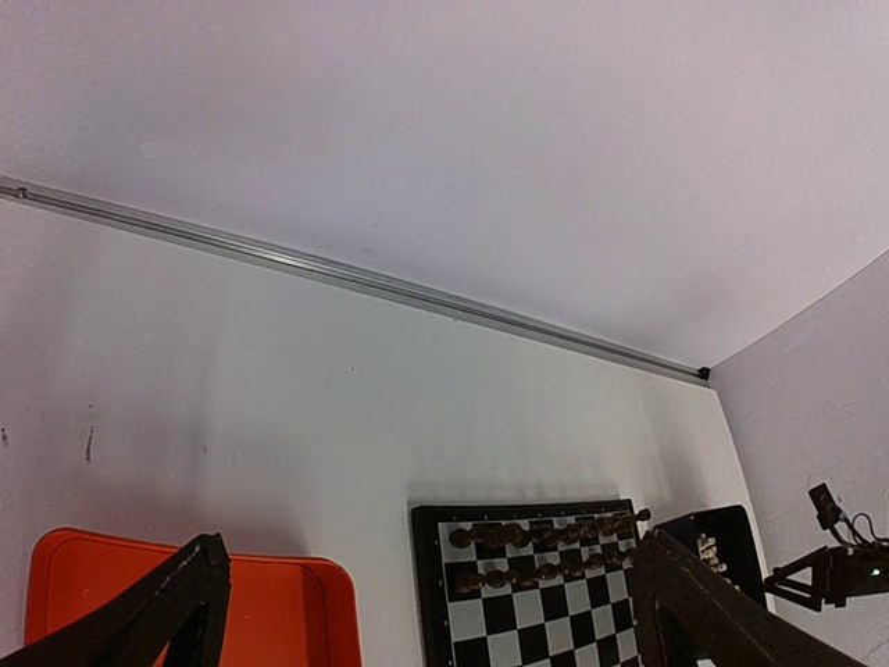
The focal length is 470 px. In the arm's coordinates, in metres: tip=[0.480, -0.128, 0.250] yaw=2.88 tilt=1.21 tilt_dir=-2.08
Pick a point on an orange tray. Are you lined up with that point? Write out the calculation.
Orange tray: pixel (292, 605)
Going straight down, the gripper lands at: (229, 608)
Error right in the image: about 0.041 m
Error up in the image: about 0.010 m
Image right, in the arm's axes = (cos(yaw), sin(yaw)) = (cos(2.88), sin(2.88)) = (-0.966, 0.259)
Image up, in the arm's axes = (-sin(yaw), cos(yaw)) = (-0.259, -0.966)
Move = error right * image right + error up * image up = 0.041 * (-0.966, 0.259) + 0.010 * (-0.259, -0.966) = (-0.042, 0.001) m
New position = tip + move = (0.480, -0.128) + (-0.042, 0.001) = (0.438, -0.127) m
Length of the move = sqrt((-0.042)^2 + 0.001^2) = 0.042 m
Lined up (within 0.02 m)? 0.042 >= 0.02, so no
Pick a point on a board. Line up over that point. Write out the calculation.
Board: pixel (566, 621)
Going straight down, the gripper lands at: (229, 608)
Error right in the image: about 0.281 m
Error up in the image: about 0.007 m (as if seen from straight overhead; perspective puts the point's pixel below the landing spot)
Image right, in the arm's axes = (cos(yaw), sin(yaw)) = (cos(2.88), sin(2.88)) = (-0.966, 0.259)
Image up, in the arm's axes = (-sin(yaw), cos(yaw)) = (-0.259, -0.966)
Move = error right * image right + error up * image up = 0.281 * (-0.966, 0.259) + 0.007 * (-0.259, -0.966) = (-0.273, 0.066) m
New position = tip + move = (0.480, -0.128) + (-0.273, 0.066) = (0.207, -0.062) m
Length of the move = sqrt((-0.273)^2 + 0.066^2) = 0.281 m
Already lined up (within 0.02 m)? 0.281 >= 0.02, so no
